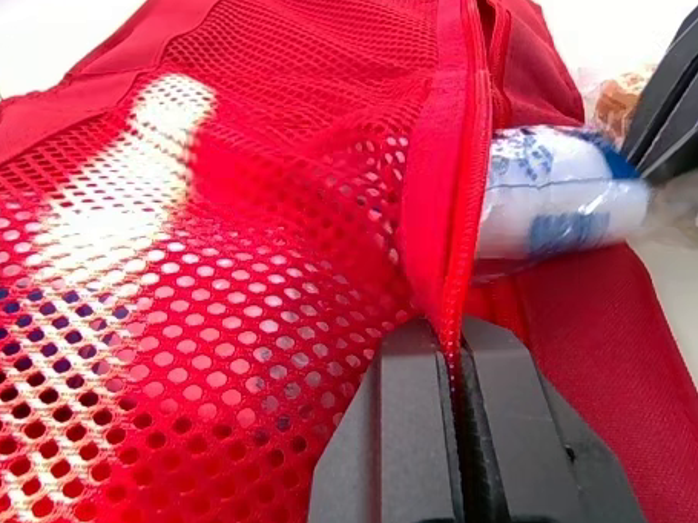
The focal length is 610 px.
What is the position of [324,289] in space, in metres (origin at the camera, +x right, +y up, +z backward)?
(-0.004, -0.005, -0.110)

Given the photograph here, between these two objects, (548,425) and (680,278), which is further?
(680,278)

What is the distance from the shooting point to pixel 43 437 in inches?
3.58

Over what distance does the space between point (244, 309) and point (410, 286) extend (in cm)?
2.9

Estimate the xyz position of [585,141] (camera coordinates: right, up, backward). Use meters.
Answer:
(0.057, 0.029, -0.143)

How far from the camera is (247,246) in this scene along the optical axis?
0.383 ft

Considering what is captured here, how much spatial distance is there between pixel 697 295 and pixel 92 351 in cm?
13.2

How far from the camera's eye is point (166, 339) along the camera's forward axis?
10.1 centimetres

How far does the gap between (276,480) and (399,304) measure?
3.8 centimetres

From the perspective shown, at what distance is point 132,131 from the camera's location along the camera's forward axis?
0.159 meters

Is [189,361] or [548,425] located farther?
[189,361]

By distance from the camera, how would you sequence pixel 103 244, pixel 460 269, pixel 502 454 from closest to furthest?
1. pixel 502 454
2. pixel 460 269
3. pixel 103 244

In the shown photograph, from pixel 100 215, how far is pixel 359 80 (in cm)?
9.0

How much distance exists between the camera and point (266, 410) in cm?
9.3

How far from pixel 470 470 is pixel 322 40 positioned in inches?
6.56

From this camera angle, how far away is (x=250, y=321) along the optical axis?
4.04 inches

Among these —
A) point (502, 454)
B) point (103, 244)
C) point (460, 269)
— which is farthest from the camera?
point (103, 244)

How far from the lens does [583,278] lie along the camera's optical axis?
0.139 meters

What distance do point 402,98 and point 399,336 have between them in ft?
0.307

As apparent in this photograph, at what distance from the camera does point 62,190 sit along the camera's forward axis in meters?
0.135

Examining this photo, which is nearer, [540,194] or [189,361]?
[189,361]

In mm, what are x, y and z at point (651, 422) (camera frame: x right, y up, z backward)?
(58, -31, -111)

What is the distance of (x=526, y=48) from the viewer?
19.3cm
